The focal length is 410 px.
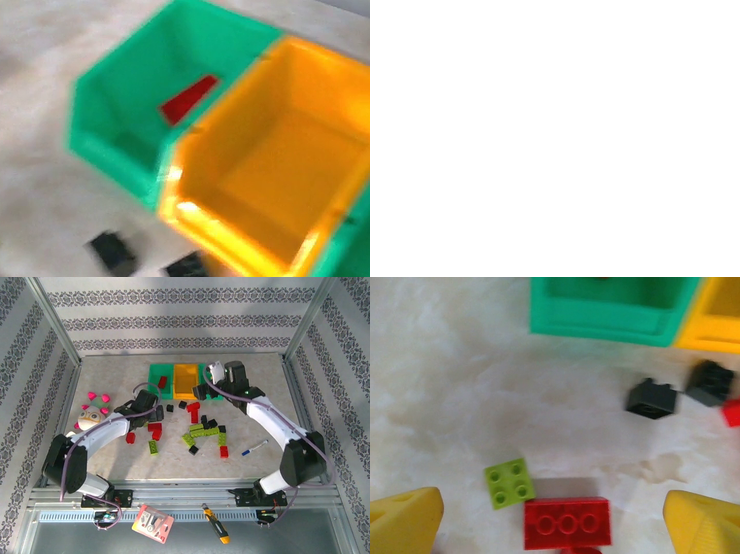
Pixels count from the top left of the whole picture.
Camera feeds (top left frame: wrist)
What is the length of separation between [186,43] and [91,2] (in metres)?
0.20

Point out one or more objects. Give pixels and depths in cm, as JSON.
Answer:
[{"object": "tilted red brick", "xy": [189, 99], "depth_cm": 39.2}]

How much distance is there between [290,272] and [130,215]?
0.16m

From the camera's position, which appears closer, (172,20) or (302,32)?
(172,20)

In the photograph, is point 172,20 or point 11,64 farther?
point 11,64

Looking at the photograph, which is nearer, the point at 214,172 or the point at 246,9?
the point at 214,172

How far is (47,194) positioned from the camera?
38.9cm

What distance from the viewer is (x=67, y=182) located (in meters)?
0.39

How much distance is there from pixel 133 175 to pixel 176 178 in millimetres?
48

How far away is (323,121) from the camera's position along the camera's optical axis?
1.215 feet

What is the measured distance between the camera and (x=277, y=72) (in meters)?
0.34

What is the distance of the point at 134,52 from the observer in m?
0.38

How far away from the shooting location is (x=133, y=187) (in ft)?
1.09

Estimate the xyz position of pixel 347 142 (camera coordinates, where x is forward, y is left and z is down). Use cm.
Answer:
(35.5, -14.6, 0.4)

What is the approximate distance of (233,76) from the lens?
32.5 cm

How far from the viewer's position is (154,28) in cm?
38.7

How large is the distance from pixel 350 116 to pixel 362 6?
7.34 inches

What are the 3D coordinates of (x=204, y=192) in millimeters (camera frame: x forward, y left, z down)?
(340, -17, 45)
